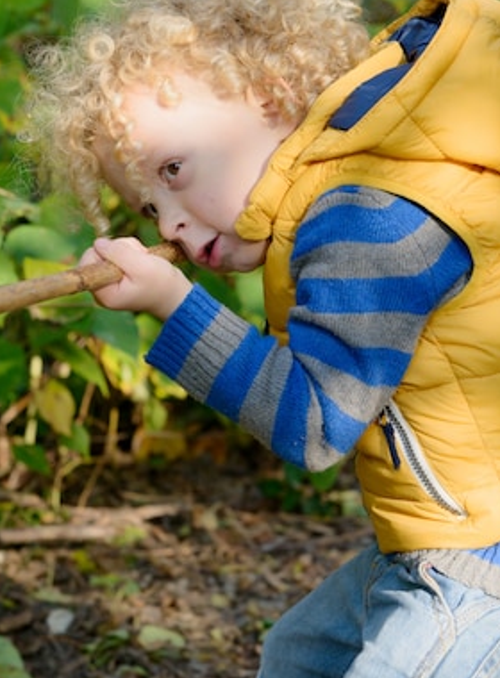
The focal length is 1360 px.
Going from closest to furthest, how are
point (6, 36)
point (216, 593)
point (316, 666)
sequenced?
point (316, 666) → point (6, 36) → point (216, 593)

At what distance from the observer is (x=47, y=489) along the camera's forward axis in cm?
383

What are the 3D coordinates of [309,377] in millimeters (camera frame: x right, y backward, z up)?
(72, -1645, -46)

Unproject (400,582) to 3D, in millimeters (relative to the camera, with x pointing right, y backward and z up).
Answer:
(202, -1816, -327)

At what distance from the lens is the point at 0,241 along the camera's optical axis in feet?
8.49

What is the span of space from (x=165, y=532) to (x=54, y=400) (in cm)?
63

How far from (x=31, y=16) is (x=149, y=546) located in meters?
1.44

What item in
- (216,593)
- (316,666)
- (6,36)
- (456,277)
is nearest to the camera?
(456,277)

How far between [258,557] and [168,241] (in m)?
2.04

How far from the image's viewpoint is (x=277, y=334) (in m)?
1.90

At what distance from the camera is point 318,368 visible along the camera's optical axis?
1.64 m

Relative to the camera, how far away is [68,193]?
2174mm

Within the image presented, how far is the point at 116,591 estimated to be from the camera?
350cm

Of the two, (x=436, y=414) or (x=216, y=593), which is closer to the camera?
(x=436, y=414)

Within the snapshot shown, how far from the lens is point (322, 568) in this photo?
371 centimetres

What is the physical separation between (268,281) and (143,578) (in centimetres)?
195

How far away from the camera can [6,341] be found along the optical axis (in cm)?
296

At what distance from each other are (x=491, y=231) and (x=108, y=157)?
0.55m

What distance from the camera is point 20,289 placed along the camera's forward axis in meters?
1.58

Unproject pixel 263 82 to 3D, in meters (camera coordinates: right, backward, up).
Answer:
(0.02, -1.86, 0.35)

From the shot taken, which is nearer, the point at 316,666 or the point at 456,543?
the point at 456,543

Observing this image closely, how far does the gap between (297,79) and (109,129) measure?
264 millimetres
